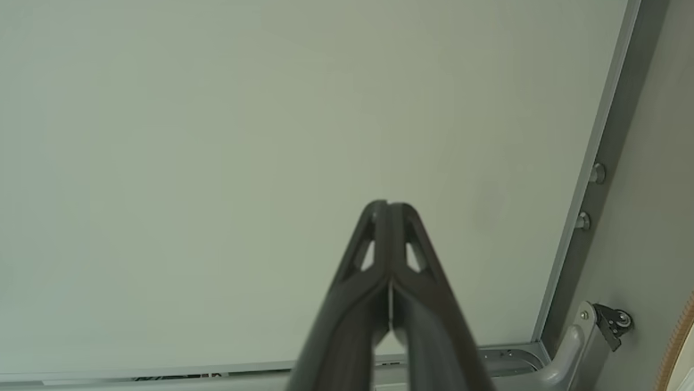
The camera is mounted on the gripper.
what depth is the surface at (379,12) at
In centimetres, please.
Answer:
57.1cm
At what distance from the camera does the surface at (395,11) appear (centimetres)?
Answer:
57.0cm
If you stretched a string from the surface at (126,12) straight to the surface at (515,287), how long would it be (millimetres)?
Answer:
789mm
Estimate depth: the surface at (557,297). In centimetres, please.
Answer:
93.4cm
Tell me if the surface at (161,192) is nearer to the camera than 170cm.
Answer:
yep
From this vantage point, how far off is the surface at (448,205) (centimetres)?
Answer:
73.4cm
